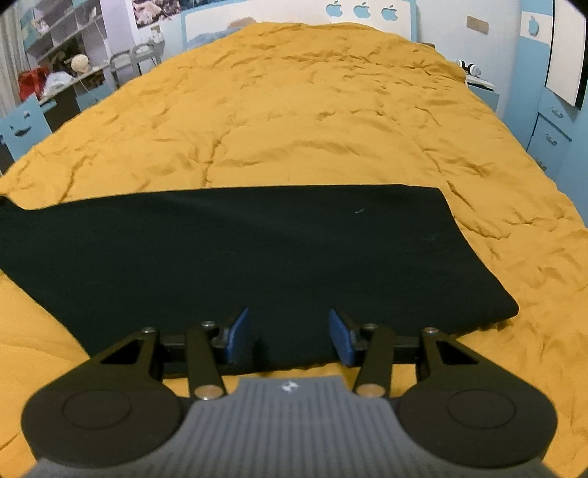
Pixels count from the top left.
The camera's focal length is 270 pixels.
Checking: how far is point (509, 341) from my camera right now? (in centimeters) 15.4 cm.
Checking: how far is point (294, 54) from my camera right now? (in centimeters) 95.7 cm.
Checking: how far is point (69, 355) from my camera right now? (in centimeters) 16.0 cm.
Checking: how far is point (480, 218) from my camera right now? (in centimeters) 26.8 cm.
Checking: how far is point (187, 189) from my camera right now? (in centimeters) 34.9 cm.
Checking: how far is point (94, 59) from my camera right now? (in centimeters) 134.1 cm.
